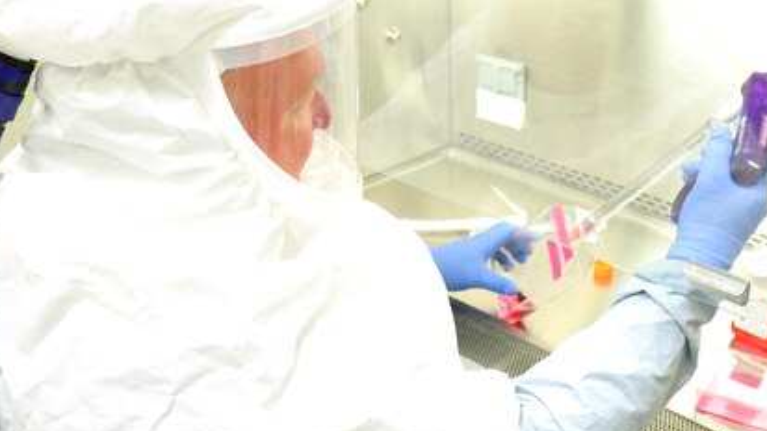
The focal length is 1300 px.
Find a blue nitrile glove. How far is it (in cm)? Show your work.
Location: (717, 207)
Endpoints: (706, 264), (728, 130)
Apparent span = √((728 − 706)² + (264 − 130)²) = 136 px
Physical span ≈ 15.1 cm
Distance = focal length × physical span ÷ apparent span = 1300 × 15.1 ÷ 136 = 144.3 cm
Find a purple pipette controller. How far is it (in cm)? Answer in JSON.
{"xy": [749, 136], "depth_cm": 148.7}
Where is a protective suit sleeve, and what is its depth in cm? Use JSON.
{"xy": [595, 398], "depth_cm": 135.5}
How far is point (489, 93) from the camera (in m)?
1.989
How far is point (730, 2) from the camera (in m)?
1.614
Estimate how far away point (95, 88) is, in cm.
117.3
